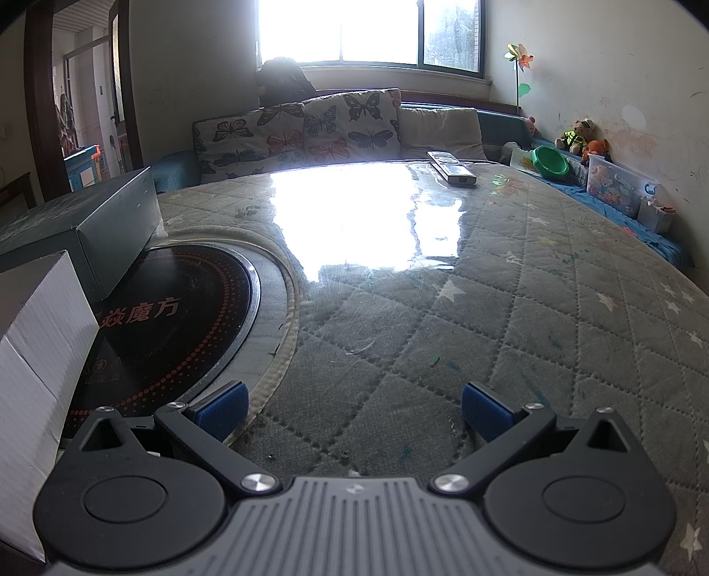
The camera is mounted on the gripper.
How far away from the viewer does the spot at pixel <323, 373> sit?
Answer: roughly 16.7 centimetres
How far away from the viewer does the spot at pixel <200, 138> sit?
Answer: roughly 147.3 centimetres
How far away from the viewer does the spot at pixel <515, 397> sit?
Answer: roughly 14.9 centimetres
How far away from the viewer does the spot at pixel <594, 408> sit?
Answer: roughly 13.6 centimetres
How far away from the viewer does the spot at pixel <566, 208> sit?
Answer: roughly 38.8 centimetres
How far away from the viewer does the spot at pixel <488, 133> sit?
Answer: roughly 190.8 centimetres
